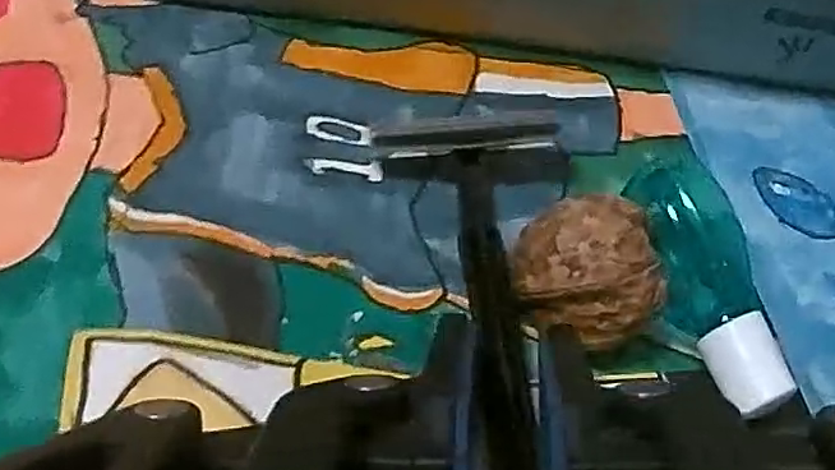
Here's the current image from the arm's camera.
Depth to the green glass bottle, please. 7.5 in or so.
